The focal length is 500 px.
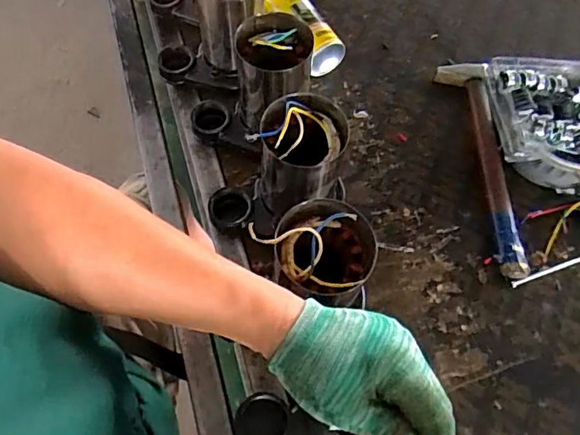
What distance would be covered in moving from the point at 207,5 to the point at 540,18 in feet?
1.885

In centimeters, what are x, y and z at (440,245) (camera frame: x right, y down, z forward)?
(18.7, 3.2, 64.3)

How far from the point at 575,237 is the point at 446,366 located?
0.241m

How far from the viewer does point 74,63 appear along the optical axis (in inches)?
64.19

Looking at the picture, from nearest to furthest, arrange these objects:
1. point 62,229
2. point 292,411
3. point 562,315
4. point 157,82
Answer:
point 62,229, point 292,411, point 562,315, point 157,82

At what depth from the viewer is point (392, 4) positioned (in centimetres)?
81.9

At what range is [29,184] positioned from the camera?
1.052ft

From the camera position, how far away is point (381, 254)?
25.11 inches

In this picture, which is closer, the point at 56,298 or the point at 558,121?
the point at 56,298

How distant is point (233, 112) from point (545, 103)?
404mm

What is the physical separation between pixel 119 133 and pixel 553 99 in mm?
1354

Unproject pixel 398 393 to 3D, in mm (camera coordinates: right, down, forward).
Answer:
(69, 112, 342)

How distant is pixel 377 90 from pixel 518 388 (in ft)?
1.388

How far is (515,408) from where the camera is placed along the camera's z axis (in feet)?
1.867

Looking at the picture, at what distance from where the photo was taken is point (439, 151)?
27.41 inches

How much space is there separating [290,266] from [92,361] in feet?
0.600

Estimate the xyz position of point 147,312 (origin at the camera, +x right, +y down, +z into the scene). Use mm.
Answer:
(-102, 66, 360)

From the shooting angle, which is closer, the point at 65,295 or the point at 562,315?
the point at 65,295

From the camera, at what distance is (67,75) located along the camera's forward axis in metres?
1.649

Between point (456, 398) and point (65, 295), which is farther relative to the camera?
point (456, 398)

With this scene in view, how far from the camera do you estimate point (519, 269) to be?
24.03 inches

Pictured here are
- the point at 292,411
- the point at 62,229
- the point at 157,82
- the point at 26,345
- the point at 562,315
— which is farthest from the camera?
the point at 157,82

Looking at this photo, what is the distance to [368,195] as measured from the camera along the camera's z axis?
0.675 m
